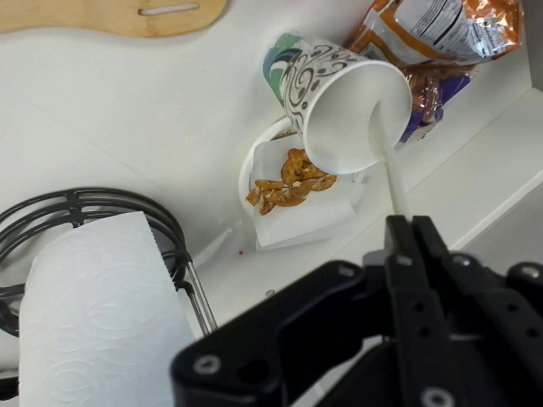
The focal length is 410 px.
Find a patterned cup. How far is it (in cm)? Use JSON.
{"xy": [331, 83], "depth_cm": 26.3}
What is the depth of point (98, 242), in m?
0.310
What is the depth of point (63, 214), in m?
0.331
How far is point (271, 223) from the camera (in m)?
0.436
